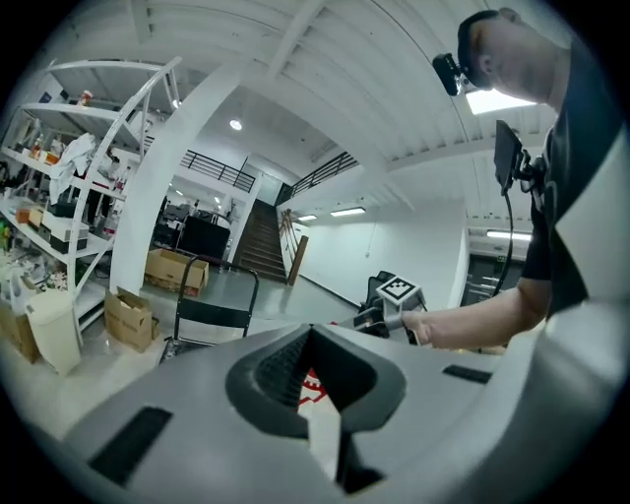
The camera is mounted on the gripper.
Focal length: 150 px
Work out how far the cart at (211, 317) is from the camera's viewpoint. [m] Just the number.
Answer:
0.832
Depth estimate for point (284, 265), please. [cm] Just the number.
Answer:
402.5
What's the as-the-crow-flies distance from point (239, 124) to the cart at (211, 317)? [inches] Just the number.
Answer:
280.2
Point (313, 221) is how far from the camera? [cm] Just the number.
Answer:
611.9
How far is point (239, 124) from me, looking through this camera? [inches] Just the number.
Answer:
177.9
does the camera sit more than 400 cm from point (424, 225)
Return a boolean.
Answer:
False
